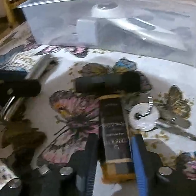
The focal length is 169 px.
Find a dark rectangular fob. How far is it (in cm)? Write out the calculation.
Position in the image: (115, 132)
Edges: (102, 140), (128, 139)
Span in the image = √((128 − 102)² + (140 − 139)²) = 26 px
Actual span ≈ 1.9 cm
Depth = focal length × actual span / span in the image = 169 × 1.9 / 26 = 12.3 cm
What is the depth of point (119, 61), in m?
0.20
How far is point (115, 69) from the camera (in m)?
0.18
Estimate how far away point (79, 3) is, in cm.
16.5
